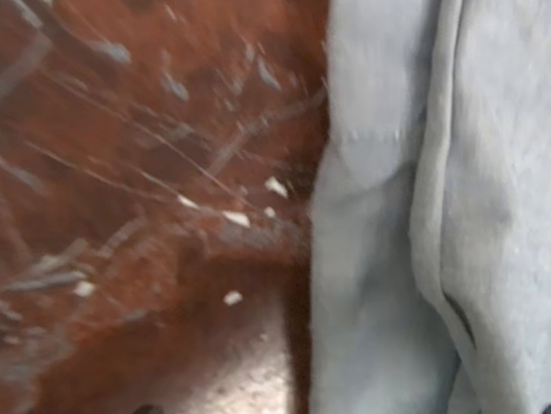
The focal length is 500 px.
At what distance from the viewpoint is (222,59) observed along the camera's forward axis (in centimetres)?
11.3

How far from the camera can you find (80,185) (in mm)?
110

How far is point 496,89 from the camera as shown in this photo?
10.8 centimetres

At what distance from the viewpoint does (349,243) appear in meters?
0.115

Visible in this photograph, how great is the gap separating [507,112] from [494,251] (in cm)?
3.0

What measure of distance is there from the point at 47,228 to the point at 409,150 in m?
0.077

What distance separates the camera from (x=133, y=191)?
0.369 feet

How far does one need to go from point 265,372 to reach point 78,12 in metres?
0.085

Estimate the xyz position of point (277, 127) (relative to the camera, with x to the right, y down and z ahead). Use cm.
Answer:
(0.1, -1.8, 11.8)

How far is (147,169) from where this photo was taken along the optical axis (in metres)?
0.112

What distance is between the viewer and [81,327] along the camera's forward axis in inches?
4.50

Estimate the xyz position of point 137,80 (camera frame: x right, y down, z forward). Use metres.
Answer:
(-0.028, -0.025, 0.109)

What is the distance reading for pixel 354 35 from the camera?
106mm

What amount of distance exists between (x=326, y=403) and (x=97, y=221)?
63 millimetres

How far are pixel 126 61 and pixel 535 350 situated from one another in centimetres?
11.2

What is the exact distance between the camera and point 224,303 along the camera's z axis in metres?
0.122

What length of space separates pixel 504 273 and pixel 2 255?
105mm

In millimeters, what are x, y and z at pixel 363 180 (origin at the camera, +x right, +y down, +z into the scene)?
(21, -6, 112)
